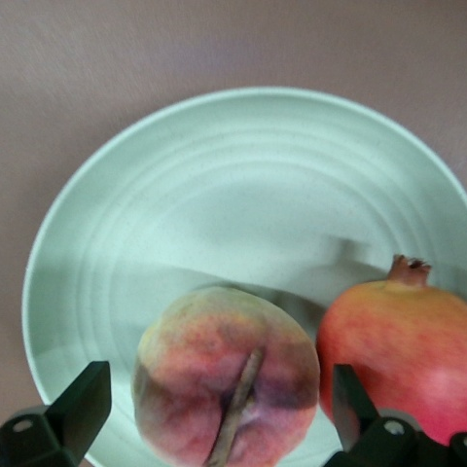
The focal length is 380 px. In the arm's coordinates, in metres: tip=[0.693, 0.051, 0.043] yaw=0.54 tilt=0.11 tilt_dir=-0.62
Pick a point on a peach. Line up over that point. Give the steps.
Peach: pixel (225, 389)
Where the gripper would land: (224, 372)
Error right in the picture ≈ 0.001 m
Error up in the picture ≈ 0.007 m, ignoring height (the point only appears below the landing spot because of the viewpoint)
Picture right, in the arm's axes = (cos(yaw), sin(yaw)) = (cos(0.54), sin(0.54)) = (0.858, 0.514)
Picture up, in the arm's axes = (-sin(yaw), cos(yaw)) = (-0.514, 0.858)
Move = error right × picture right + error up × picture up = 0.001 × (0.858, 0.514) + 0.007 × (-0.514, 0.858) = (-0.003, 0.007) m
Goal = tip + move = (0.693, 0.051) + (-0.003, 0.007) = (0.690, 0.058) m
Distance to move = √((-0.003)² + 0.007²) = 0.008 m
Lined up before the move (within 0.02 m)? 0.008 < 0.02, so yes
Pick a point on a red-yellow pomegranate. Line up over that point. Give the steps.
Red-yellow pomegranate: pixel (413, 354)
Where the gripper would land: (224, 372)
Error right in the picture ≈ 0.074 m
Error up in the picture ≈ 0.016 m
Picture right, in the arm's axes = (cos(yaw), sin(yaw)) = (cos(0.54), sin(0.54)) = (0.858, 0.514)
Picture up, in the arm's axes = (-sin(yaw), cos(yaw)) = (-0.514, 0.858)
Move = error right × picture right + error up × picture up = 0.074 × (0.858, 0.514) + 0.016 × (-0.514, 0.858) = (0.055, 0.052) m
Goal = tip + move = (0.693, 0.051) + (0.055, 0.052) = (0.748, 0.103) m
Distance to move = √(0.055² + 0.052²) = 0.076 m
Lined up before the move (within 0.02 m)? 0.076 ≥ 0.02, so no
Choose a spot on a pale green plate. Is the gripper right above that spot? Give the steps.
Pale green plate: pixel (227, 165)
Where the gripper would land: (224, 372)
Error right in the picture ≈ 0.004 m
Error up in the picture ≈ 0.086 m
Picture right, in the arm's axes = (cos(yaw), sin(yaw)) = (cos(0.54), sin(0.54)) = (0.858, 0.514)
Picture up, in the arm's axes = (-sin(yaw), cos(yaw)) = (-0.514, 0.858)
Move = error right × picture right + error up × picture up = 0.004 × (0.858, 0.514) + 0.086 × (-0.514, 0.858) = (-0.041, 0.076) m
Goal = tip + move = (0.693, 0.051) + (-0.041, 0.076) = (0.652, 0.127) m
Distance to move = √((-0.041)² + 0.076²) = 0.086 m
Lined up (within 0.02 m)? 0.086 ≥ 0.02, so no
